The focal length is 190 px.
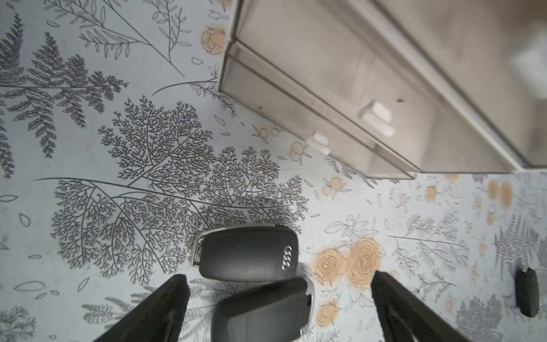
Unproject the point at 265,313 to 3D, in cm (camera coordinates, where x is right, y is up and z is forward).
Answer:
(-0.7, -8.9, 12.9)

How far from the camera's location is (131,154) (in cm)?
11.5

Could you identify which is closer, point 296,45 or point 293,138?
point 296,45

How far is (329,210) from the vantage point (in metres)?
0.170

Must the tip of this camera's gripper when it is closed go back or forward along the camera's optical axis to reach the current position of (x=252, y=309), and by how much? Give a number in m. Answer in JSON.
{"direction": "forward", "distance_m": 0.030}

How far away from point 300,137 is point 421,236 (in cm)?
18.4

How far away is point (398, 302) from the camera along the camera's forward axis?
74 millimetres

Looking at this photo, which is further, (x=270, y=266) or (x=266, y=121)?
(x=266, y=121)

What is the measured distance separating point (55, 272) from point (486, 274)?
455mm

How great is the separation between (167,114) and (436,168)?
17.8 centimetres

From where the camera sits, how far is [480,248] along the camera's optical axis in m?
0.265

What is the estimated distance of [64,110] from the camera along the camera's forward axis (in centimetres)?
10.5

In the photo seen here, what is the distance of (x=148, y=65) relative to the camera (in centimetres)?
12.0

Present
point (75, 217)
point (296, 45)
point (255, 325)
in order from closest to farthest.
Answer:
point (296, 45) < point (75, 217) < point (255, 325)

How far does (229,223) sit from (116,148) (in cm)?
8.1

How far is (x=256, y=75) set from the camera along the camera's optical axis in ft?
0.330

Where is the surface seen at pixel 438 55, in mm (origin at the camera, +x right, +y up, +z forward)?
(52, 36, 62)

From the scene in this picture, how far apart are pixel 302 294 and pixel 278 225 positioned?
0.051 m

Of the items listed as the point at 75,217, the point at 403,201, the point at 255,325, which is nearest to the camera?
the point at 75,217

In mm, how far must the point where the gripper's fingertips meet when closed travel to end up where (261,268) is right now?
33

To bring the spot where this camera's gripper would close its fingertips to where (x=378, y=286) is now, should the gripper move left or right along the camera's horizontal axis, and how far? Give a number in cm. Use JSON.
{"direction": "right", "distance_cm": 4.7}

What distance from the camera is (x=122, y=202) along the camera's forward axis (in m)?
0.113

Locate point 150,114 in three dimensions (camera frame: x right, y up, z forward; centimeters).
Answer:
(-7.8, 3.4, 12.0)

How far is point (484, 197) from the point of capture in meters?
0.271

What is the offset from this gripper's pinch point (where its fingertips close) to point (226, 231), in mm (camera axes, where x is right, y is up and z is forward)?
(-32, 15, 25)

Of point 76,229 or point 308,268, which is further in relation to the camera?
point 308,268

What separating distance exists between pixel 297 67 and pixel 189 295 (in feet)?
0.385
